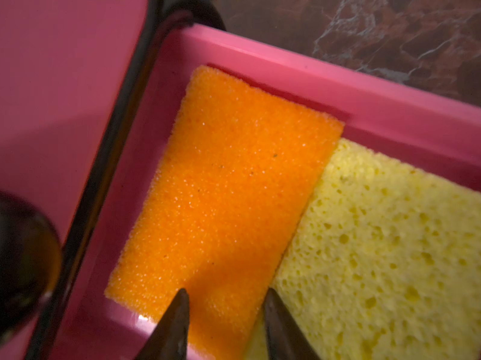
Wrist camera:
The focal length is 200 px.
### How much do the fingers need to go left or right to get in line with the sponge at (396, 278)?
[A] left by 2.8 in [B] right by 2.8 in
[B]

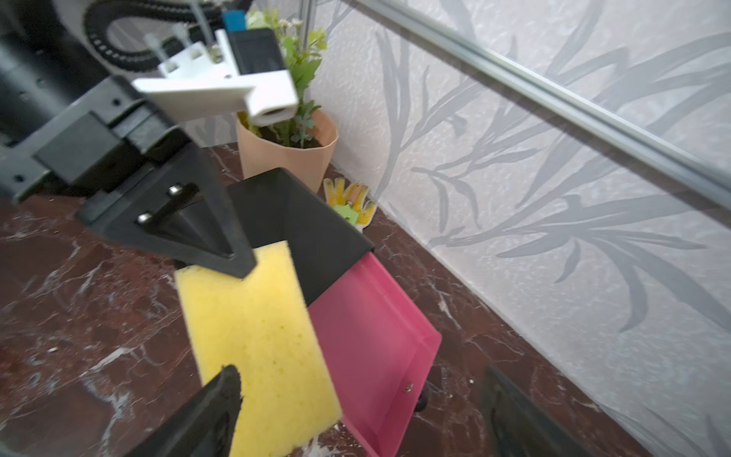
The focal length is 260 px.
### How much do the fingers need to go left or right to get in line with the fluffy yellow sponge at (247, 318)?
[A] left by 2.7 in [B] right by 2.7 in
[A]

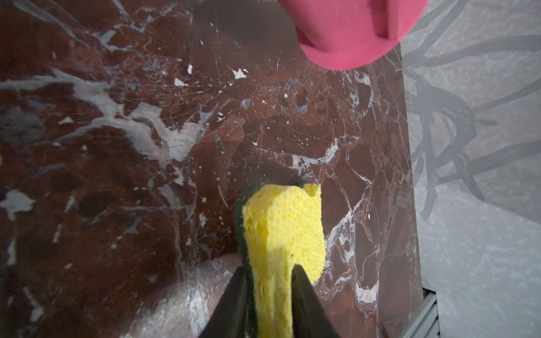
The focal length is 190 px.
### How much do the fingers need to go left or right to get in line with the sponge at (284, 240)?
right by 0.3 in

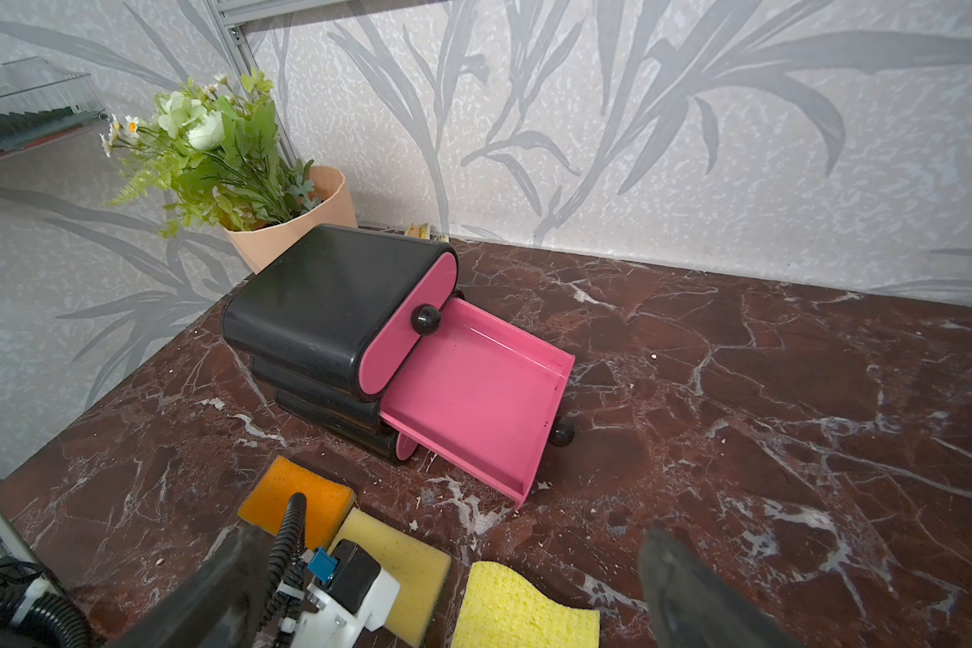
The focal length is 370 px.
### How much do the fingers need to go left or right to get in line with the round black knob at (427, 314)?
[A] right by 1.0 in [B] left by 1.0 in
[B]

